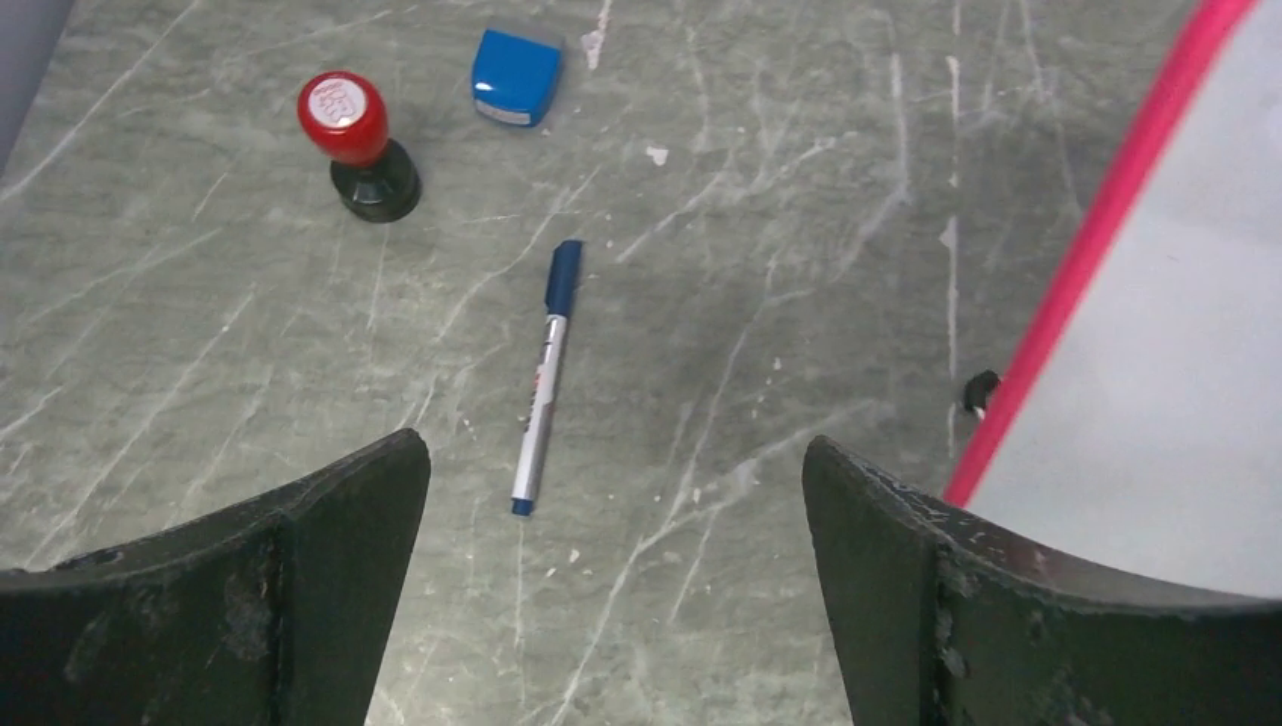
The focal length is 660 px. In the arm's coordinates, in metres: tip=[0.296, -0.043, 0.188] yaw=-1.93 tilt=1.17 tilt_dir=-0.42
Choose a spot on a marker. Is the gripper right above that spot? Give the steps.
Marker: pixel (563, 276)
Spot straight below the gripper: (572, 500)
Gap right in the picture ~ -0.010 m
Gap up in the picture ~ 0.113 m
Picture right, in the arm's axes = (cos(yaw), sin(yaw)) = (cos(-1.93), sin(-1.93)) = (-0.352, -0.936)
Picture up, in the arm's axes = (-sin(yaw), cos(yaw)) = (0.936, -0.352)
Move = gap right * picture right + gap up * picture up = -0.010 * (-0.352, -0.936) + 0.113 * (0.936, -0.352) = (0.109, -0.030) m
New position = tip + move = (0.296, -0.043) + (0.109, -0.030) = (0.405, -0.073) m
Length of the move = sqrt(0.109**2 + (-0.030)**2) = 0.113 m
Lined up (within 0.02 m)? 0.113 >= 0.02, so no
